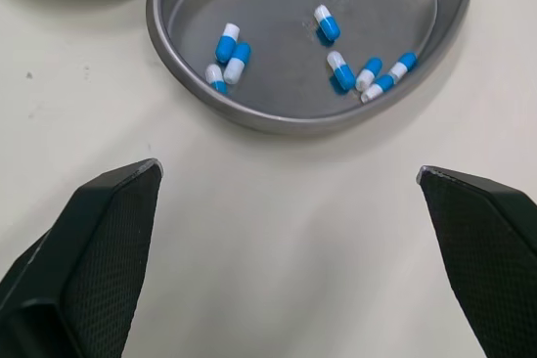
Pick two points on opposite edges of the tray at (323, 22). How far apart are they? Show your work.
Real span ≈ 14.7 cm
Edges: (148, 22), (460, 22)
Span in the image = 460 − 148 = 312 px
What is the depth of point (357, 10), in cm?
20.6
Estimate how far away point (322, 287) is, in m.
0.148
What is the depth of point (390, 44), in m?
0.201
